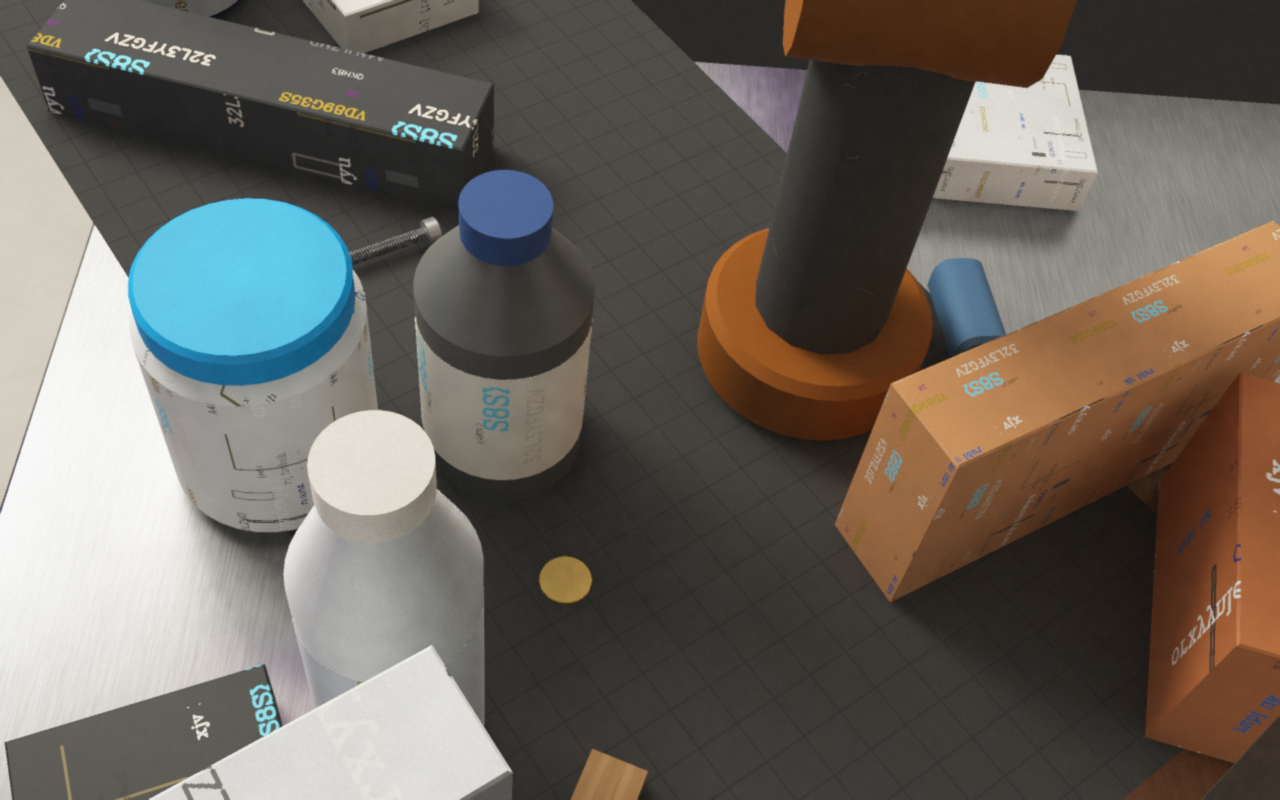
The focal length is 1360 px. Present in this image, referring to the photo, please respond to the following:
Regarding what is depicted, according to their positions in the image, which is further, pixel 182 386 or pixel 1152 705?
pixel 1152 705

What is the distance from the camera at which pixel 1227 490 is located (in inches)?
18.58

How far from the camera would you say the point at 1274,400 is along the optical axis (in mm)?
486

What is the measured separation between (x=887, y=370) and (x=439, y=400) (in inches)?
6.85

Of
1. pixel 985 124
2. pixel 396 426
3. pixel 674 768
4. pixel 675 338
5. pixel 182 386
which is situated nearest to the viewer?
pixel 396 426

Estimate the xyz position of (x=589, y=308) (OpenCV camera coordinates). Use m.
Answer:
(-0.017, -0.031, 0.462)

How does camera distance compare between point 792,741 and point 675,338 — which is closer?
point 792,741

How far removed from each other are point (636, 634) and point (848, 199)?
171mm

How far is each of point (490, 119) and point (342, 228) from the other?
0.271ft

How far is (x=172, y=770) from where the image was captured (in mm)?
418

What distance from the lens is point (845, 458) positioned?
54.6 cm

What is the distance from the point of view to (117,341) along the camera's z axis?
54.8cm

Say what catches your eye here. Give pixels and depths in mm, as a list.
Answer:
- box [266, 97]: 582 mm
- bottle [503, 341]: 446 mm

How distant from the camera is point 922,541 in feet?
1.552

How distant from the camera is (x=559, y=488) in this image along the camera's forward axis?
1.724 ft

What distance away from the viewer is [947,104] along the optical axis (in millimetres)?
434

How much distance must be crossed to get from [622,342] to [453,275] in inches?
5.42

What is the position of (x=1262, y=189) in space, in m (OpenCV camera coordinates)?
(0.302, -0.102, 0.662)
